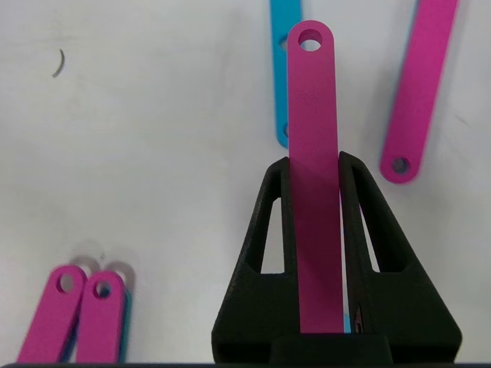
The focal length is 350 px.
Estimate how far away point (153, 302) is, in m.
0.179
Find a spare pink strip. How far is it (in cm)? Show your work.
Position in the image: (417, 83)
Endpoints: (399, 79), (439, 88)
Apparent size = sqrt((439 - 399)^2 + (88 - 79)^2) = 41 px
Physical size ≈ 2.1 cm
Distance from the camera = focal length * physical size / apparent size = 350 * 2.1 / 41 = 17.9 cm
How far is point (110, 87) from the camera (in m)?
0.198
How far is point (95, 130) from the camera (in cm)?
19.5
